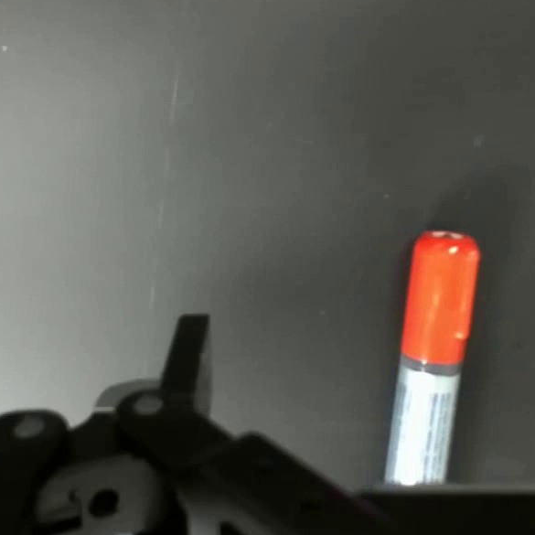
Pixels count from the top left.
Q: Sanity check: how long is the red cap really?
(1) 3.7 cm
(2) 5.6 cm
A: (1) 3.7 cm
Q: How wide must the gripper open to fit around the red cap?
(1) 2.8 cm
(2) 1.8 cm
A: (2) 1.8 cm
